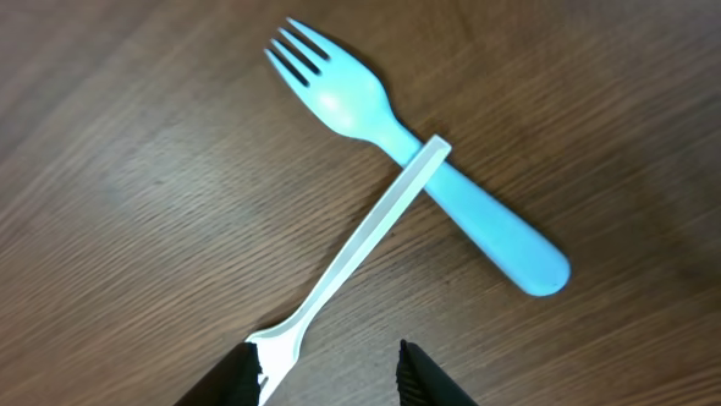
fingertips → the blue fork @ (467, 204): 99 mm
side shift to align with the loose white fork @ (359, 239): 13 mm right
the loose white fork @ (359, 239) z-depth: 176 mm
